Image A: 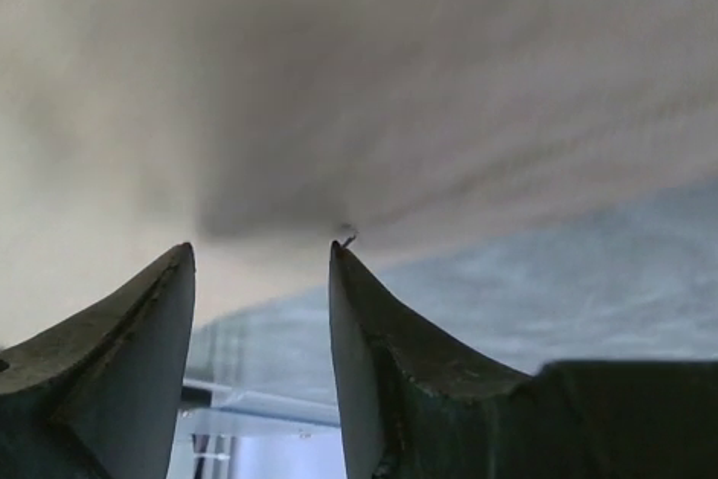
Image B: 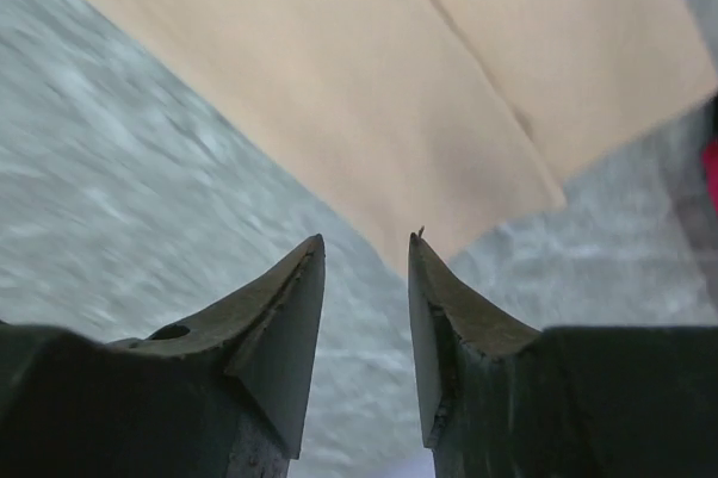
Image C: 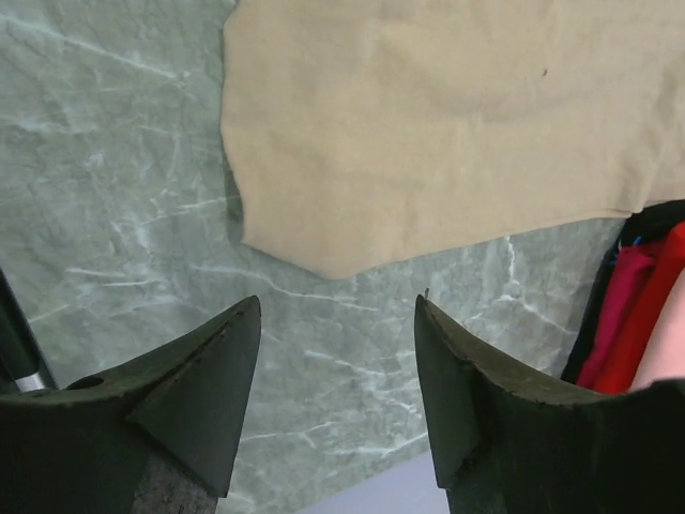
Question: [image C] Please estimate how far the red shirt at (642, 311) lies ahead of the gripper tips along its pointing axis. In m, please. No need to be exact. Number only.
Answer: 0.12

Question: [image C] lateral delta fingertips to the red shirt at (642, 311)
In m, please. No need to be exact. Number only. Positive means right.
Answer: 0.27

